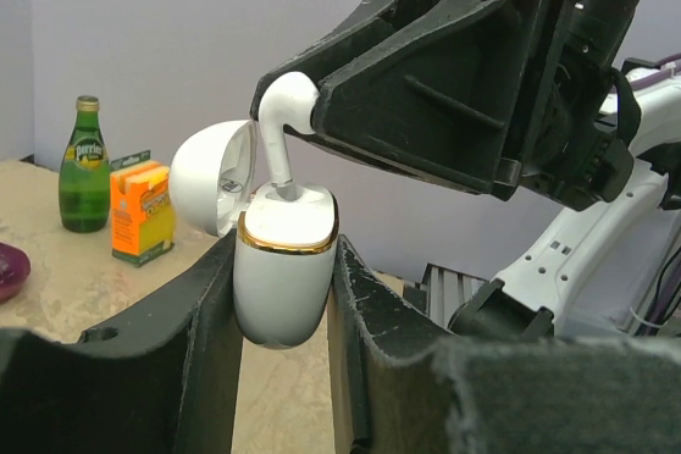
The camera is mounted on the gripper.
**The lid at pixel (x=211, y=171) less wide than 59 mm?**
yes

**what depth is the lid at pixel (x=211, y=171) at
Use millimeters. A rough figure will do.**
123

